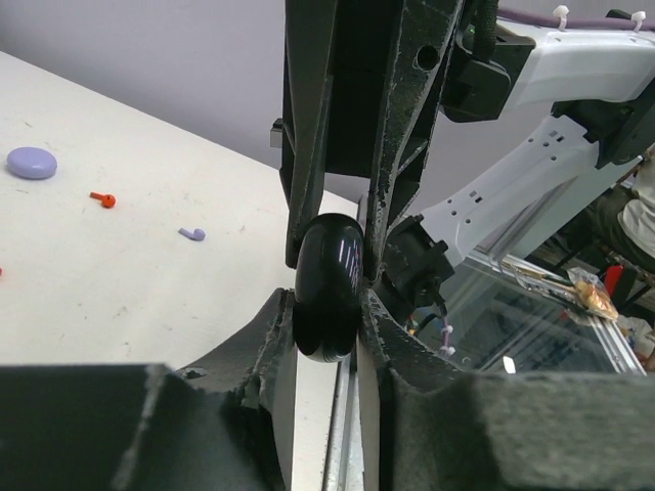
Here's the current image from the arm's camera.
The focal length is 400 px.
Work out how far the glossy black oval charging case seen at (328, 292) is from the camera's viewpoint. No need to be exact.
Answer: 11 cm
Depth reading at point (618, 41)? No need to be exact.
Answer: 33 cm
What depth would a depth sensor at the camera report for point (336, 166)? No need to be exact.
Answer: 20 cm
